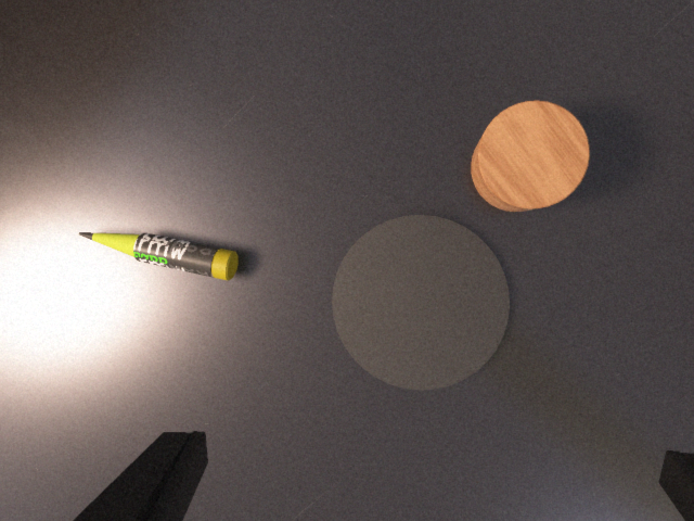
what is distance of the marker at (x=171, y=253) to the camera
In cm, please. ~32cm
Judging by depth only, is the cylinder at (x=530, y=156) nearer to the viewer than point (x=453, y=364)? yes
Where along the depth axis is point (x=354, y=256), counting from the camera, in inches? ~12in
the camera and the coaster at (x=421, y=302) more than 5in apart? yes
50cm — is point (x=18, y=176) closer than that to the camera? yes
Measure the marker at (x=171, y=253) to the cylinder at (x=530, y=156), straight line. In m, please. ~0.21m
